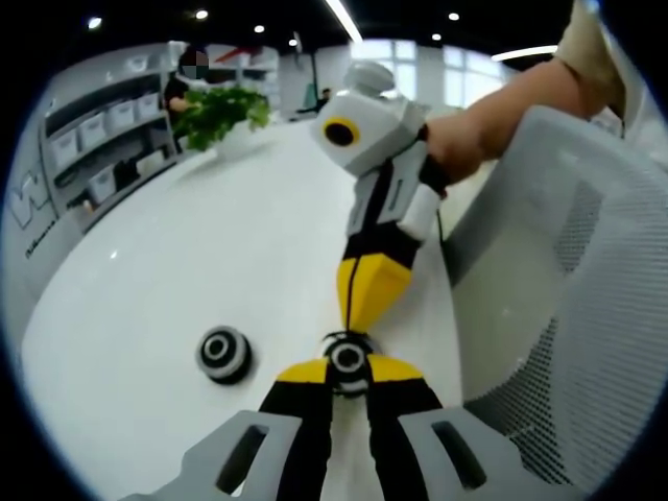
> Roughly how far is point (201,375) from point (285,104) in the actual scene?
My estimate is 517.1 centimeters.
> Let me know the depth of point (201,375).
Around 12.9 centimeters.
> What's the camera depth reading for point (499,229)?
Close to 17.4 centimeters.
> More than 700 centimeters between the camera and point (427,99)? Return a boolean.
False
